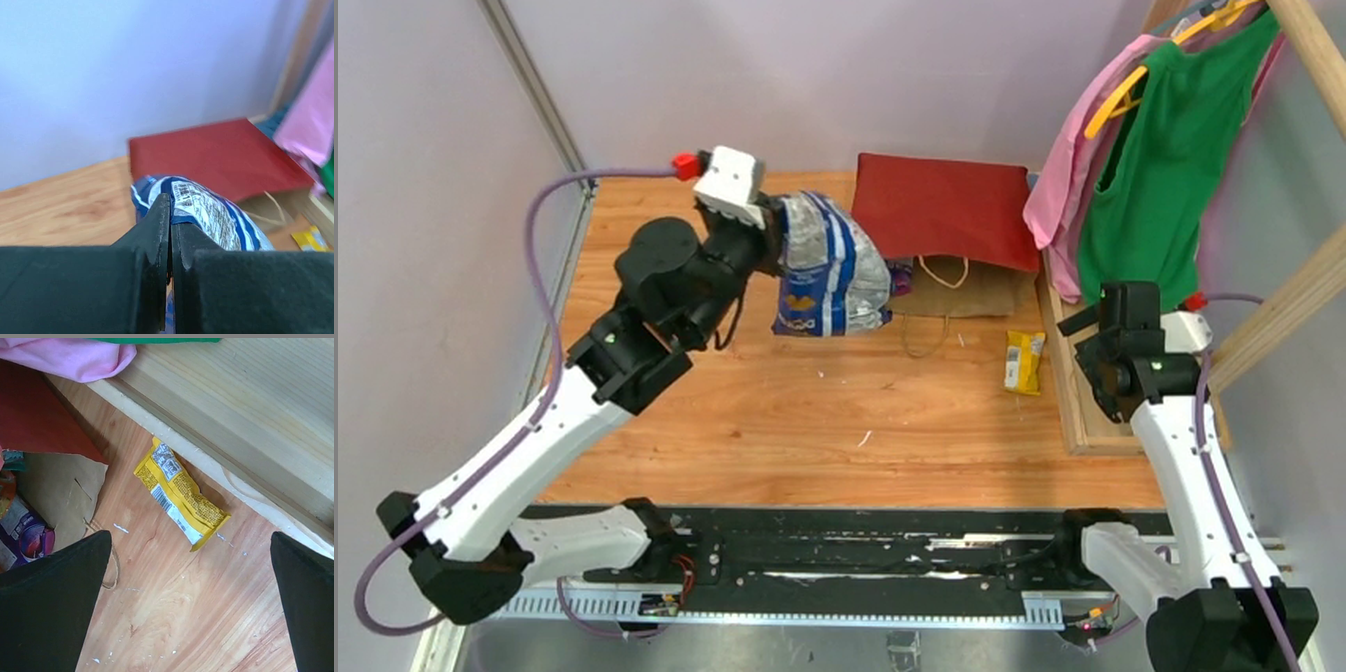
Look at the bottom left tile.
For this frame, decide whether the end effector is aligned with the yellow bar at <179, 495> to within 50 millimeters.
no
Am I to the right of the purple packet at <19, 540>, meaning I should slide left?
yes
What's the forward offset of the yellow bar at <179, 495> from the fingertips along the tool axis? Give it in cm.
11.3
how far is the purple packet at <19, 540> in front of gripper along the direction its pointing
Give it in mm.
144
